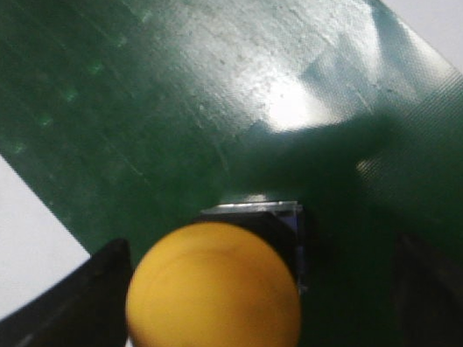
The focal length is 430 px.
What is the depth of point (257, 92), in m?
0.164
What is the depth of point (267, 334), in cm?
8.7
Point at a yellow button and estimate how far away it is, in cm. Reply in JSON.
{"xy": [213, 307], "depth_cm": 8.7}
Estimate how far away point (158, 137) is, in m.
0.169
